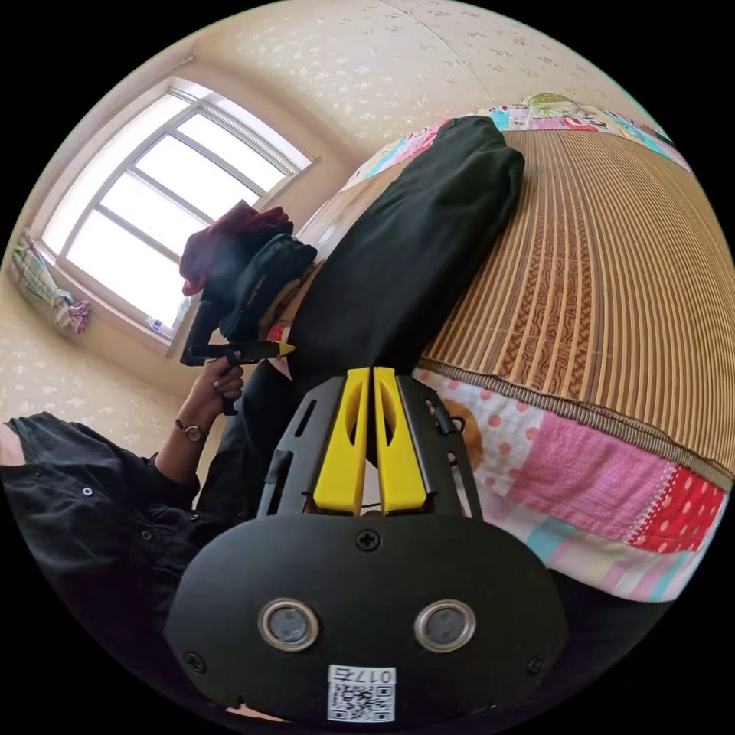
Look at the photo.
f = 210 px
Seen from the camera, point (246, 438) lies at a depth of 16 inches.
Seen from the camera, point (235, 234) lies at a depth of 19 inches.
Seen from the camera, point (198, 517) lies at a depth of 10 inches.
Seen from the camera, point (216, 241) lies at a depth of 18 inches.
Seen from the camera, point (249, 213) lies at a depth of 19 inches.
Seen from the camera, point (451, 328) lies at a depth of 9 inches.
